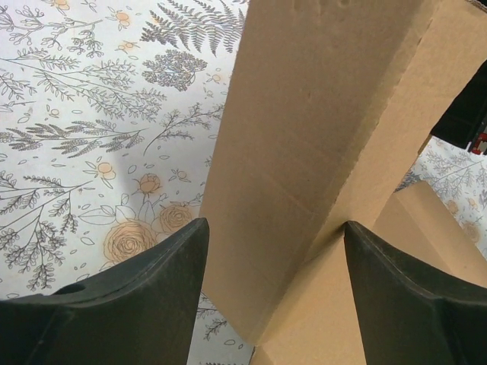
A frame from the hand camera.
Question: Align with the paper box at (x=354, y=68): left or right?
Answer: right

